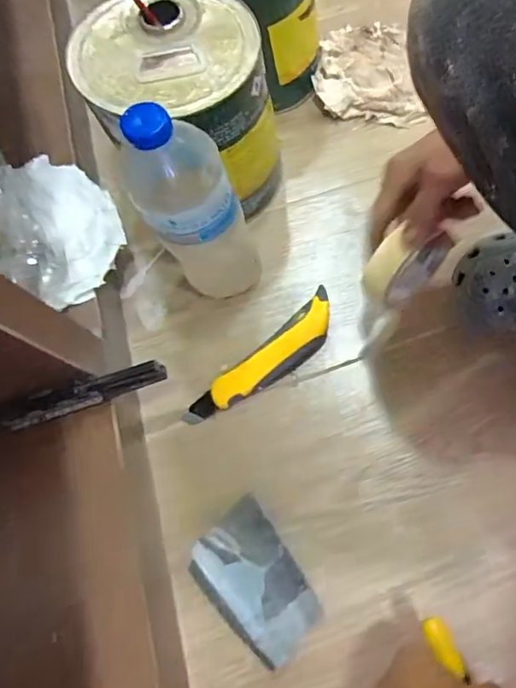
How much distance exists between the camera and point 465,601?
0.495 metres

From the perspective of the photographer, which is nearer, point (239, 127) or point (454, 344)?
point (239, 127)

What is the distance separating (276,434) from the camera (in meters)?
0.566

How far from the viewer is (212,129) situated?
1.495 ft

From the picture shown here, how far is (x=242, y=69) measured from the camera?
44.5 cm

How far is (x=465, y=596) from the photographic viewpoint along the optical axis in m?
0.497

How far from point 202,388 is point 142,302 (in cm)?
11.3

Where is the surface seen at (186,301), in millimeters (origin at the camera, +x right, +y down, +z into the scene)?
(-70, -55, 615)

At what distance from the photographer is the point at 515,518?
502 mm

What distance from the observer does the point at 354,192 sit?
0.621 metres

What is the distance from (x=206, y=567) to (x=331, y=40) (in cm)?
64.1

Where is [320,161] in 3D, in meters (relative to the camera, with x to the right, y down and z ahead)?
(0.079, -0.232, 0.637)

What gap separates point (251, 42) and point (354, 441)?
39.2cm

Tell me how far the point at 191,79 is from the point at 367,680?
523 millimetres

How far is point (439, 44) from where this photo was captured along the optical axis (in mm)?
200

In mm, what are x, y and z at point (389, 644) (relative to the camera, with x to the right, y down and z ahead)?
(120, 246, 500)

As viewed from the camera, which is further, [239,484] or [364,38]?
[364,38]

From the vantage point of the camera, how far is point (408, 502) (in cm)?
52.6

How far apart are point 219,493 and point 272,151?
381 mm

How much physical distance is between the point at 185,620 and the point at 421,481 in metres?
0.233

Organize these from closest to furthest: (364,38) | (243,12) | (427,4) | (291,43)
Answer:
(427,4), (243,12), (291,43), (364,38)

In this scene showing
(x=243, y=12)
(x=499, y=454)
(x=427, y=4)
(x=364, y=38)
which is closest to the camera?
(x=427, y=4)
